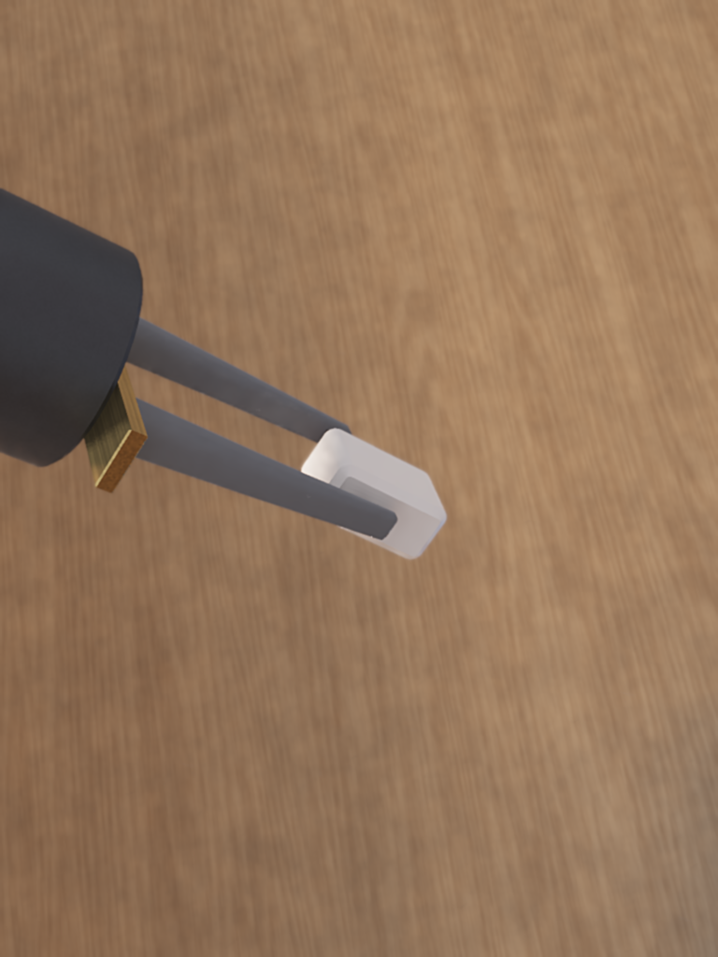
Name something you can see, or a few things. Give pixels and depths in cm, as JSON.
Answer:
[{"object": "plug", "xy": [380, 489], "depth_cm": 47.5}]

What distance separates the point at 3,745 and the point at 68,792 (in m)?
0.102

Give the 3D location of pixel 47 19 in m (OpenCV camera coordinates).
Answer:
(-0.490, -0.722, 2.248)

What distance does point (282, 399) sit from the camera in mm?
505

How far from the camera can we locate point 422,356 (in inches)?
77.29

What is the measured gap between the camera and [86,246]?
1.371 ft

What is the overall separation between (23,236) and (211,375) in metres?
0.104

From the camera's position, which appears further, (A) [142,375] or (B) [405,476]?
(A) [142,375]

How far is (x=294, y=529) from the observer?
184.7 centimetres

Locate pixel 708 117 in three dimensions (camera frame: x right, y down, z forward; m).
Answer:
(0.525, -0.543, 2.148)

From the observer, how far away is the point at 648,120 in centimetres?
214.6

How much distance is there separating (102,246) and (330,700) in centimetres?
136.3

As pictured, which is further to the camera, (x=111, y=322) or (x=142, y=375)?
(x=142, y=375)

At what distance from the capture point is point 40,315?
0.400 metres

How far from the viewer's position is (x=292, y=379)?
6.392 feet

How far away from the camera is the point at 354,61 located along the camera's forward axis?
2203 mm

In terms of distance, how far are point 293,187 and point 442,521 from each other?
167.2 cm
